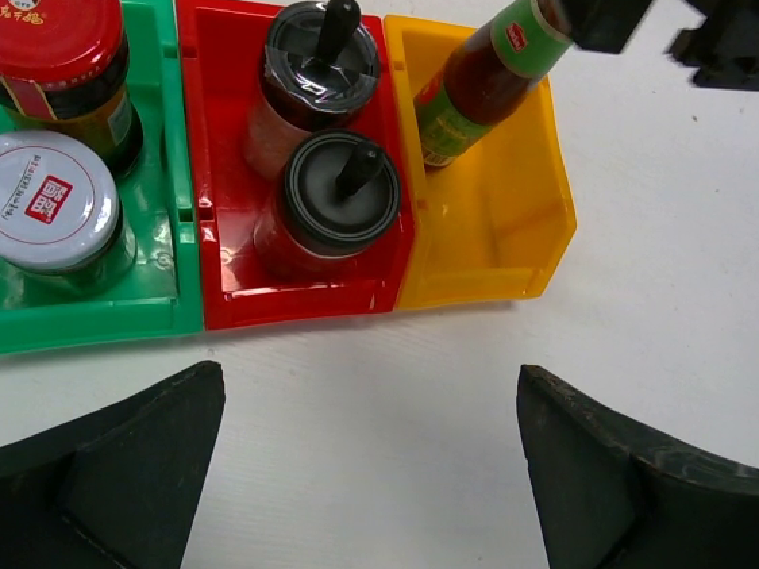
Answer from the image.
The red-lidded jar at column 42, row 33 lies to the gripper's left.
Of the black-lidded jar at column 319, row 50 and the yellow bin at column 504, row 249, the manipulator's fingertips sit nearer to the black-lidded jar.
To line the gripper up with the silver-lidded jar at column 39, row 199, it needs to move 147 millimetres to the left.
The along-axis distance from the fingertips to the green bin at column 87, row 316 works out to 91 millimetres.
The approach depth from the fingertips to the red bin at column 303, row 299 is about 128 millimetres.
The lateral move that lines the hand up with the sauce bottle at column 481, row 87 is 59 millimetres to the right.
To be in line with the dark-lidded jar at column 341, row 191, the fingertips should slide 18 millimetres to the left.
Depth-wise, along the approach, the dark-lidded jar at column 341, row 191 lies in front of the fingers by 128 millimetres.
